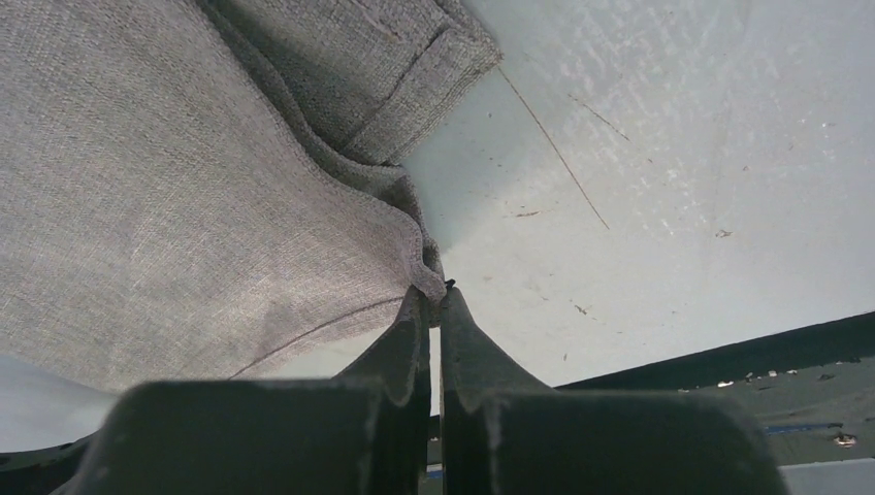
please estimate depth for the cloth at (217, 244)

about 164mm

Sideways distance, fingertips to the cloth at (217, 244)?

81mm to the left

